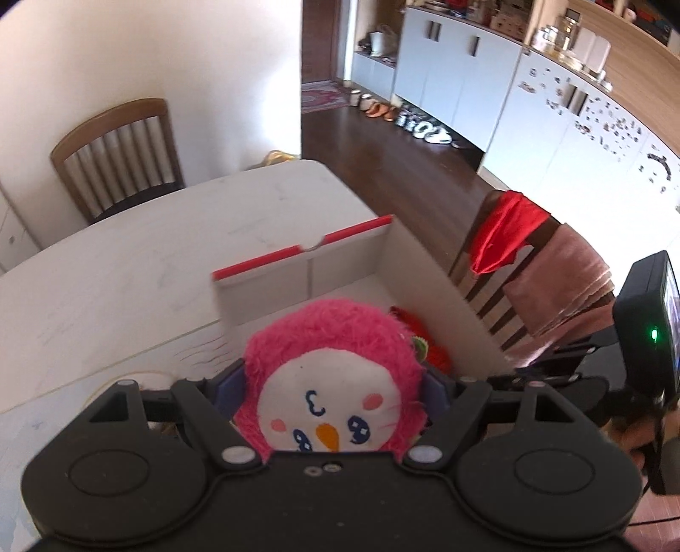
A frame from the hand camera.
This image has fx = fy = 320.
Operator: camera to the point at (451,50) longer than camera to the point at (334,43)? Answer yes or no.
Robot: no
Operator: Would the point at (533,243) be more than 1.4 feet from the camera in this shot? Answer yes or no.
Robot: yes
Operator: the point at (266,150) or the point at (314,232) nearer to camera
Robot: the point at (314,232)
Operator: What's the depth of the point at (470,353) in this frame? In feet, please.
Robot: 1.0 feet
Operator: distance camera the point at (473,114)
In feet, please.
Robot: 5.7 feet
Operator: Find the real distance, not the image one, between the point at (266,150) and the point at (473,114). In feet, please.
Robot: 4.6 feet
